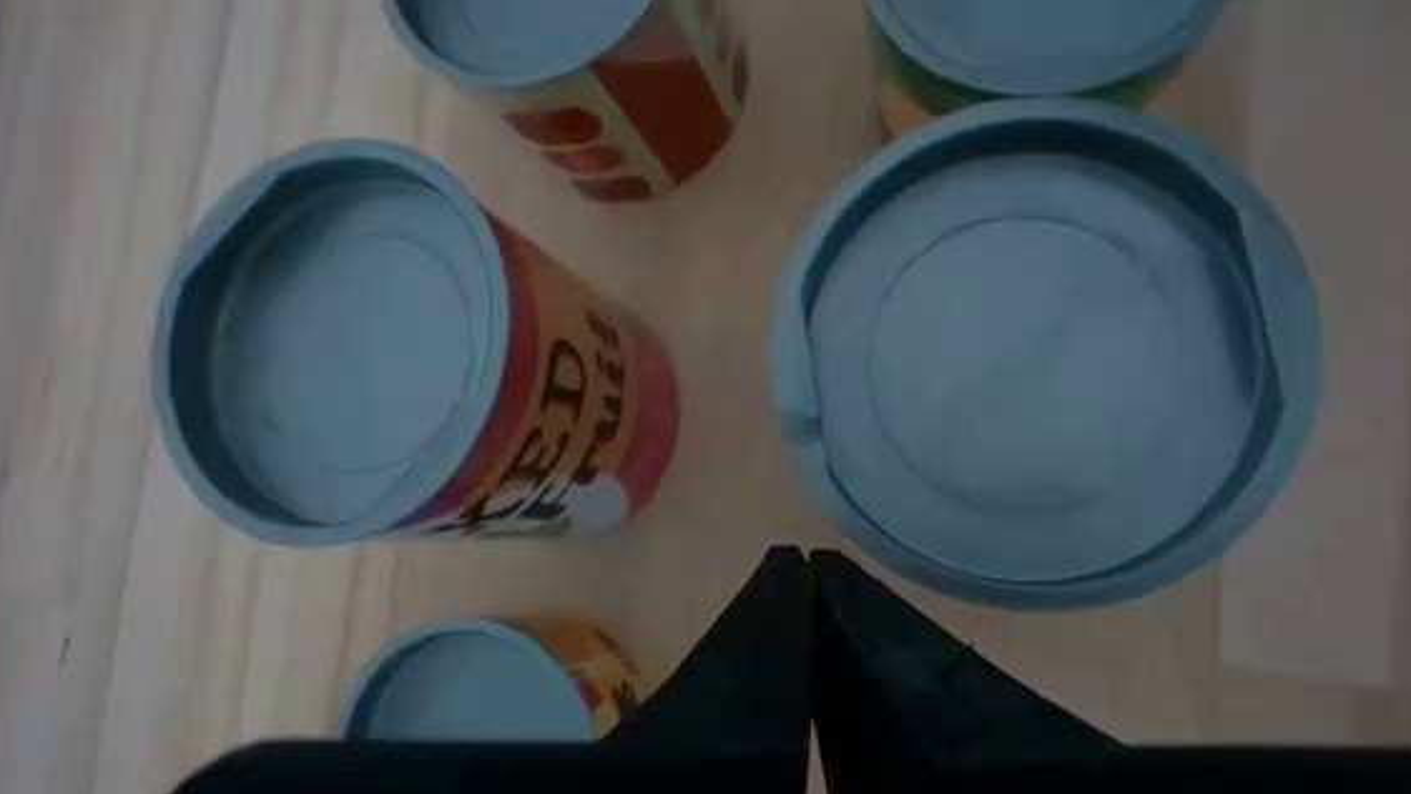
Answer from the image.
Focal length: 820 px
Measured horizontally, which side edge of the photo is a shorter distance from the grey-topped can located at [1050, 320]: right or left?
right

If a spotlight crossed the photo starting at the left edge, would it light the green can located at [972, 48] after or before lighting the centre?
after

To keep a tool well away from the small can located at [525, 677], on which side of the grey-topped can located at [1050, 320] should it wait, left or right in the image?
right

Sorting the image centre and the green can located at [972, 48] by x ascending, which comes first, the centre or the object?
the centre

In a top-to-bottom list of what's in the photo, would the small can located at [525, 677] be placed after the grey-topped can located at [1050, 320]?
yes

With y growing downward, would a filter keeping objects whose y is smaller than the y of the grey-topped can located at [1050, 320] keep the green can located at [972, 48]?
yes

